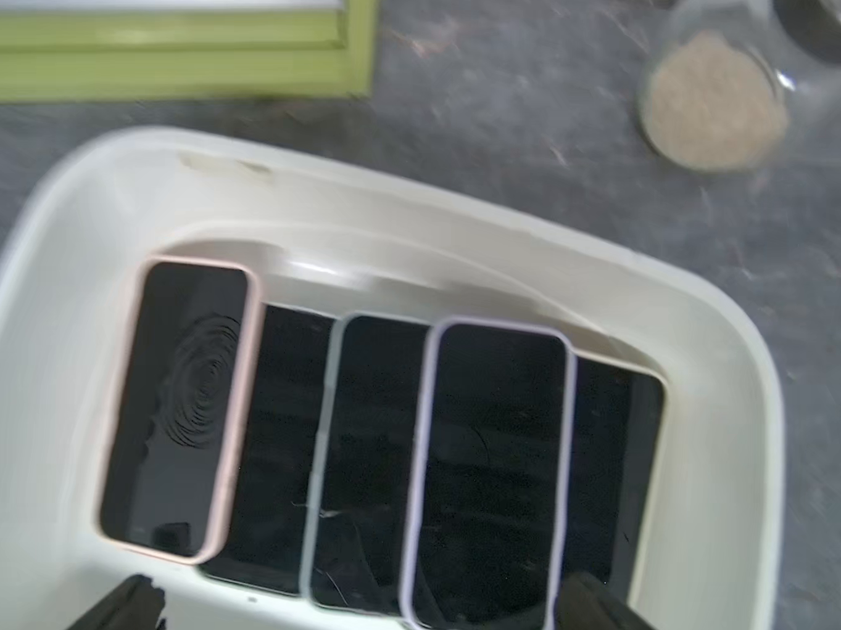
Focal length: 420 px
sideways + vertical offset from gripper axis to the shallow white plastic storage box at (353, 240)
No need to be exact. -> To center the shallow white plastic storage box at (353, 240) on the tool axis, the gripper moves 0.01 m left and 0.04 m up.
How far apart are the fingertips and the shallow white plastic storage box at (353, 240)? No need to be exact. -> Around 0.18 m to the shallow white plastic storage box at (353, 240).
